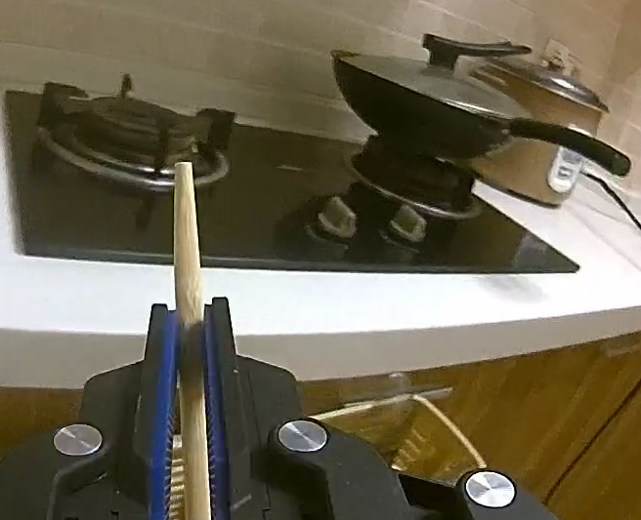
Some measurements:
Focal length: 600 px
(1) What's the camera's distance to the spot at pixel (380, 27), in m? Answer in a sentence.
Solution: The image puts the spot at pixel (380, 27) at a depth of 1.050 metres.
(2) Please give distance of the spot at pixel (137, 384) from the spot at pixel (341, 110). (Unit: m) Answer in a sentence.
Solution: The vector from the spot at pixel (137, 384) to the spot at pixel (341, 110) has a length of 1.045 metres.
(3) what depth is the spot at pixel (341, 110) at
(Unit: m) Tell me briefly.
Solution: The depth of the spot at pixel (341, 110) is 1.094 metres.
(4) How far would I have to move to get from the spot at pixel (507, 437) to the spot at pixel (398, 285) in a straight line, in m? Answer in a sentence.
Solution: Measured in 3D, the distance from the spot at pixel (507, 437) to the spot at pixel (398, 285) is 0.396 metres.
(5) How far is the spot at pixel (137, 384) from me, looking through this camera, in m? Answer in a sentence.
Solution: In camera coordinates, the spot at pixel (137, 384) has a depth of 0.094 metres.
